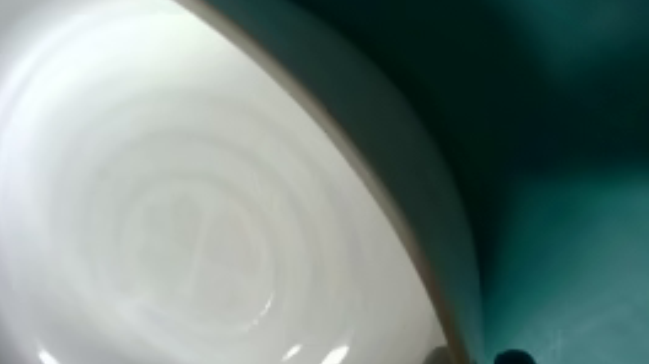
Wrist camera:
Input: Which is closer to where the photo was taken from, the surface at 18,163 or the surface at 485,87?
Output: The surface at 485,87
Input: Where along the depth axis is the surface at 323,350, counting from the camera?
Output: 13.8 cm
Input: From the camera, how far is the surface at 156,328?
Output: 14.9 cm
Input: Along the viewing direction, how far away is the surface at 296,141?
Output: 12.8 cm
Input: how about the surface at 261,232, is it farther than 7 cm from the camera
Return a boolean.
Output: True
